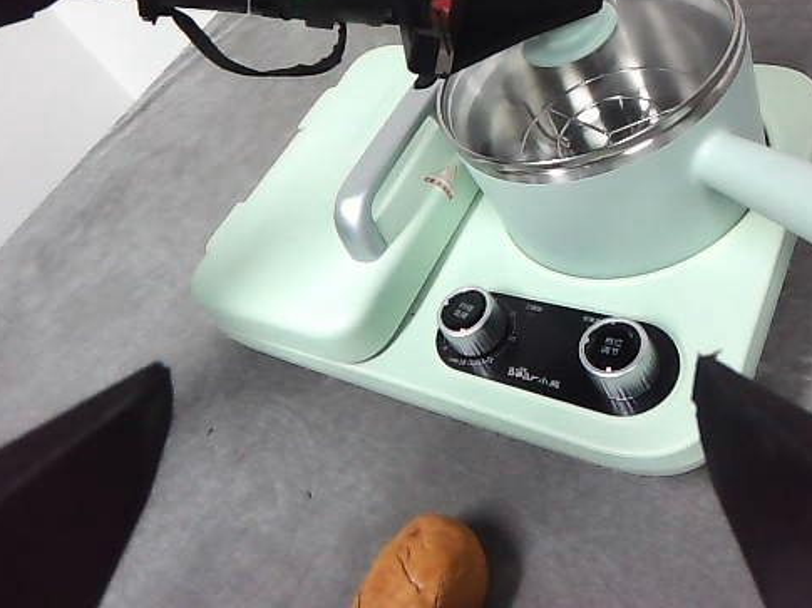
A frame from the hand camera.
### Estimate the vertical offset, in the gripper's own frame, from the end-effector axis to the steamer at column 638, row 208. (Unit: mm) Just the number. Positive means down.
59

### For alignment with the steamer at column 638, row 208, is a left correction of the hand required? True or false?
False

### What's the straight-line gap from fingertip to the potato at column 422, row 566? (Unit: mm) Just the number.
262

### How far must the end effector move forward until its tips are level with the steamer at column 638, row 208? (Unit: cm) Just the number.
22.7

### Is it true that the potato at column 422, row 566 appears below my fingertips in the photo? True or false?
True

